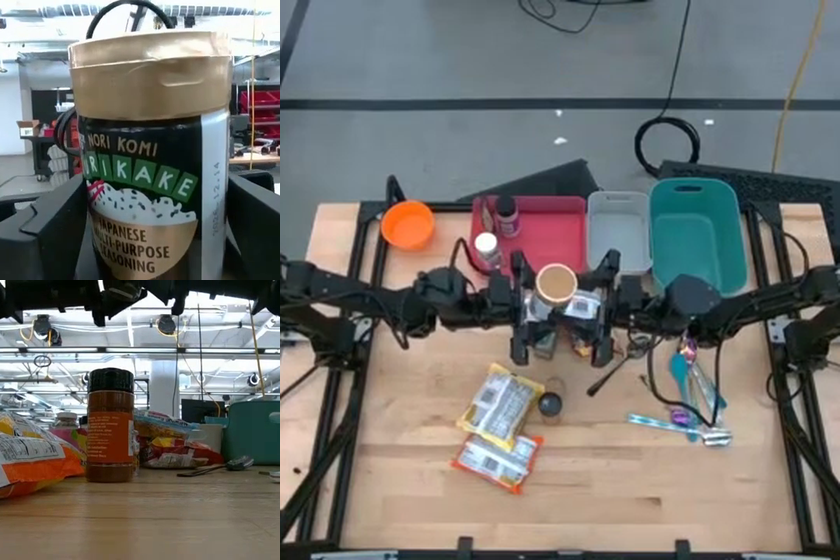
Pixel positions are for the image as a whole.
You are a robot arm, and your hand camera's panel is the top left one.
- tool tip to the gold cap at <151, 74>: 0.055 m
